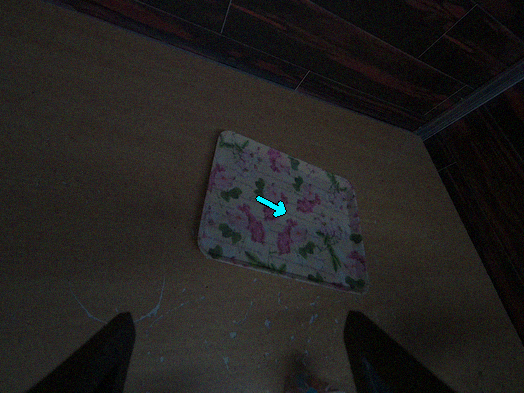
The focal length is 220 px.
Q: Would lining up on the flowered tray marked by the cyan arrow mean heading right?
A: Yep
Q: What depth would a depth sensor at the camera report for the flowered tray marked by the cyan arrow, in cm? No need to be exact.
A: ~37 cm
